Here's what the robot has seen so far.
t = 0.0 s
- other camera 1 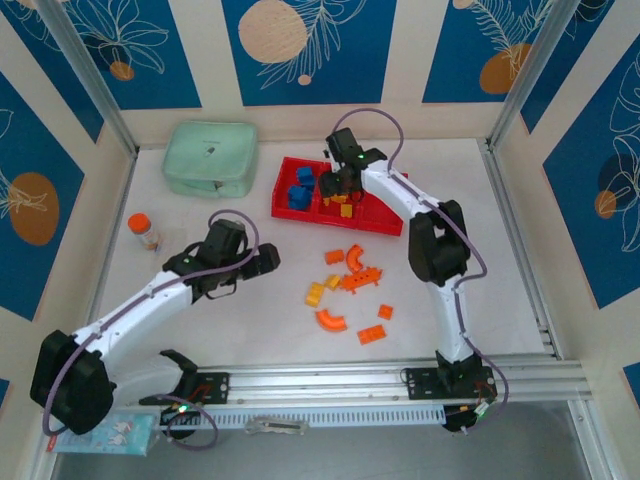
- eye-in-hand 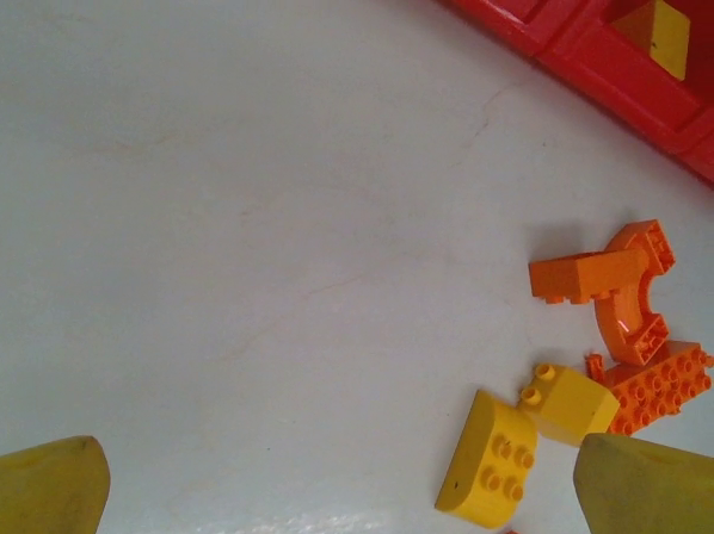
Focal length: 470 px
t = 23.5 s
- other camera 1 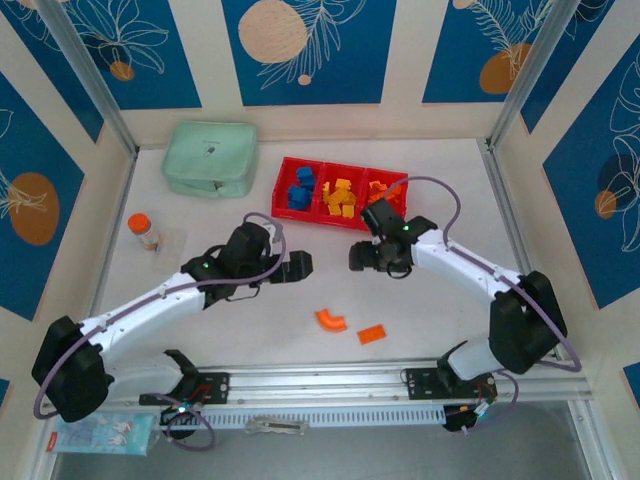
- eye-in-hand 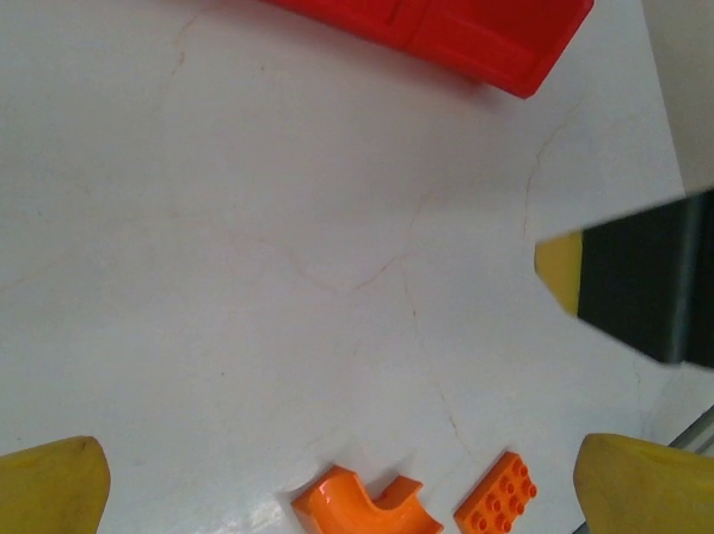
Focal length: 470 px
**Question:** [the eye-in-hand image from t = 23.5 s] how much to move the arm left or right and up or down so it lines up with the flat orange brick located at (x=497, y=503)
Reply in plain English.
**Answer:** The move is 101 millimetres right and 179 millimetres down.

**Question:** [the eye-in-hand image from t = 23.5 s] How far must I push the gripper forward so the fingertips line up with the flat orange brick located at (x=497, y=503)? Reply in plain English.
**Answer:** Something like 136 millimetres.

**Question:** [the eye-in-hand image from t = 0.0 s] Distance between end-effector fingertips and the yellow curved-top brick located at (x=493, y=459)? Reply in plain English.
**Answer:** 157 millimetres, roughly.

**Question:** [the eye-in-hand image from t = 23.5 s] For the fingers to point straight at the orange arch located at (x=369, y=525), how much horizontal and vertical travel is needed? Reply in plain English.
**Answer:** 17 millimetres right and 142 millimetres down in the end effector's frame.

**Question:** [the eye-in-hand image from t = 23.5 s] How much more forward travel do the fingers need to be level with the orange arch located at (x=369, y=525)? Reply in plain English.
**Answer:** Something like 93 millimetres.

